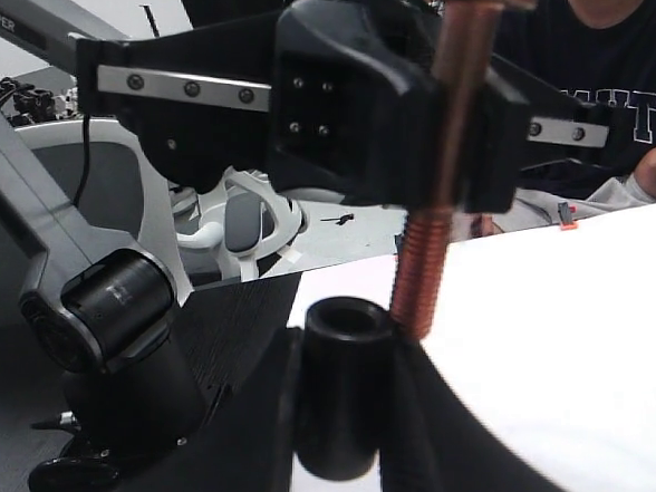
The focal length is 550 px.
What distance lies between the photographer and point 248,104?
156 mm

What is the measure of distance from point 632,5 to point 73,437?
34.53 inches

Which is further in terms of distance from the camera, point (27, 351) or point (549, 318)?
point (27, 351)

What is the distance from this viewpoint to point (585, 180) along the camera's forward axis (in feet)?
3.18

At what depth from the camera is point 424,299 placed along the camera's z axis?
0.10 meters

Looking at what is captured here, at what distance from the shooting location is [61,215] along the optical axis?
433mm

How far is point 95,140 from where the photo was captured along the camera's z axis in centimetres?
81.4

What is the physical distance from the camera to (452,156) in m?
0.09

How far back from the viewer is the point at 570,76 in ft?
2.86

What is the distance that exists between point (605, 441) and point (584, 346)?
9.9 cm

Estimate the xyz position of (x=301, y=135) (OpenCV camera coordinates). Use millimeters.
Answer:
(-7, -29, 142)

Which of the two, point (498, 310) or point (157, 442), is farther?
point (498, 310)

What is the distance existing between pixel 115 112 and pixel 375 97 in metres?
0.09

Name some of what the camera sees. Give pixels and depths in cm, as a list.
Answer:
- sleeve (343, 396): 10.7 cm

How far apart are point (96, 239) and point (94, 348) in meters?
0.10

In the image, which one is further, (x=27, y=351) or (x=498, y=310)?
(x=27, y=351)

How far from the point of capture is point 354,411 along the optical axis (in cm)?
10.8

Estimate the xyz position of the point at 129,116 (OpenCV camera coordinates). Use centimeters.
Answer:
(-5.5, -3.6, 15.4)
